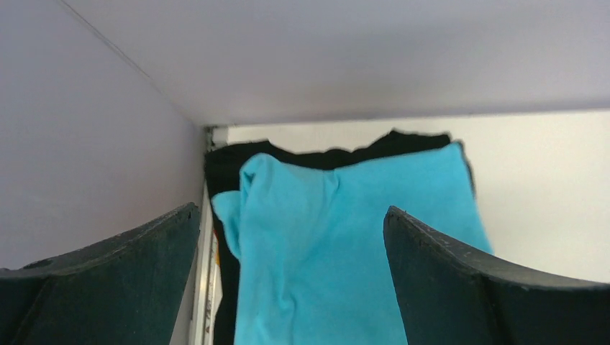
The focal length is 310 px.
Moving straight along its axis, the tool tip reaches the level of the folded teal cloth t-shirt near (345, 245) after 0.048 m.
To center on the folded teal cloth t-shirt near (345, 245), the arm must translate right.
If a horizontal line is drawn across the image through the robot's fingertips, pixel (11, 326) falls below it.
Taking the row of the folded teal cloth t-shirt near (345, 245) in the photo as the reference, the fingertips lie above it.
